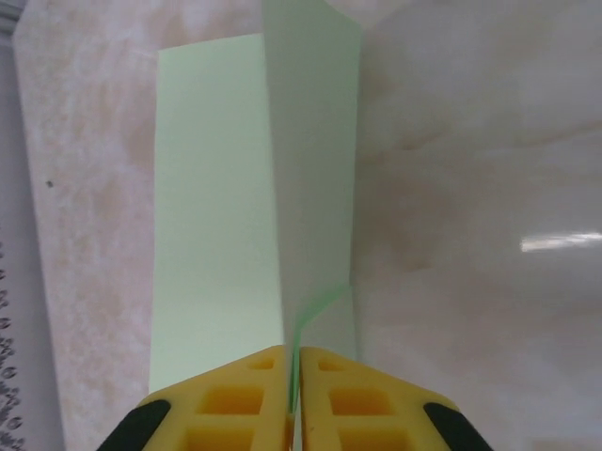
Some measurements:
(1) From the camera, how far is point 506,397? Tell me briefly.
Solution: 12 cm or so.
(2) Taking 30 cm as the threshold, is point 203,268 beyond it from the camera?
Solution: no
(3) Would you say point 119,189 sits under 40 cm away from the camera?
Solution: yes
(4) How far away does point 120,82 sit from the point where this was shot? Tell me briefly.
Solution: Around 27 cm.
(5) How far into the scene is point 467,171, counting from the camera? Answer in a sentence.
Solution: The depth is 12 cm.
